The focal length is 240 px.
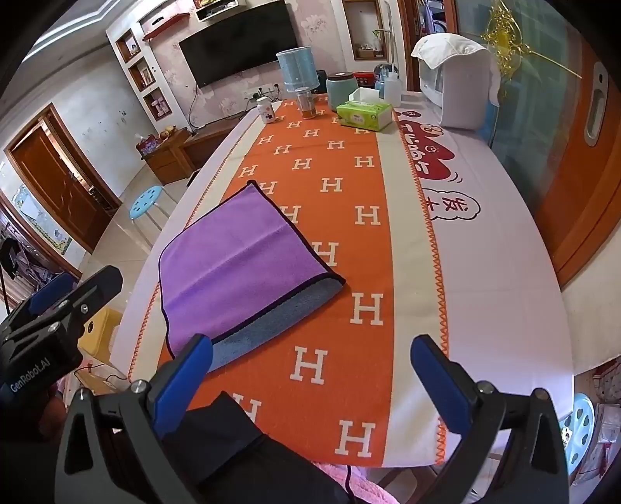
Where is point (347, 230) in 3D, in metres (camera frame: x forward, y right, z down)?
(0.394, 0.061, -0.061)

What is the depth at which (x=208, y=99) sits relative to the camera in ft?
6.226

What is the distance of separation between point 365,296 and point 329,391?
13.9 centimetres

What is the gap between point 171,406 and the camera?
0.068 meters

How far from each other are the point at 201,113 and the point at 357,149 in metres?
2.480

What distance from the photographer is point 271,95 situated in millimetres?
1873

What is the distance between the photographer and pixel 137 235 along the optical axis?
1939mm

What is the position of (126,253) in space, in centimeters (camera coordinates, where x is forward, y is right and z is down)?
(183.9, -184.7, -13.6)

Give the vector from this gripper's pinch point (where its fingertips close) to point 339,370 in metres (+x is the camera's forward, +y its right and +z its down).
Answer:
(0.148, 0.034, 0.093)

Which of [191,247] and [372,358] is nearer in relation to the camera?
[372,358]

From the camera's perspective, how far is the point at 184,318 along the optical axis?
360mm

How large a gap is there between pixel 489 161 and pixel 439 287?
0.414m

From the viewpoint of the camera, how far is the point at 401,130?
54.9 centimetres

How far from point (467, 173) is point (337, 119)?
0.442 meters

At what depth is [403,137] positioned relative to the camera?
526mm

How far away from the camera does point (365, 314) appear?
31.1 centimetres

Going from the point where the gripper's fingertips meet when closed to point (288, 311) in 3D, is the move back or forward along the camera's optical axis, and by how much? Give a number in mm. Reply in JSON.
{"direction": "forward", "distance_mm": 188}

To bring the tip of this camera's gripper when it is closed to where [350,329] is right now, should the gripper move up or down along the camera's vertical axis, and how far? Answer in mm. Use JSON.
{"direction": "down", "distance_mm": 46}

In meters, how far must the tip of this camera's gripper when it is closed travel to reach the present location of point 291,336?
0.198

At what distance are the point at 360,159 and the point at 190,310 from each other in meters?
0.473

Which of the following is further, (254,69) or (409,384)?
(254,69)

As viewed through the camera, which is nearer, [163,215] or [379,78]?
[379,78]

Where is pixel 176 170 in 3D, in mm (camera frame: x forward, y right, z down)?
(2167, -1493, -1076)

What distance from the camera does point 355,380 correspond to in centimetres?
26.6

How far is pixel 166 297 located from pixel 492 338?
1.807 ft

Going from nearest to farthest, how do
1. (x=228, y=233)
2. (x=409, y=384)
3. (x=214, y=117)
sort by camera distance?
1. (x=409, y=384)
2. (x=228, y=233)
3. (x=214, y=117)

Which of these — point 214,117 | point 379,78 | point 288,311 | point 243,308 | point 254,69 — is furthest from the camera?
point 214,117
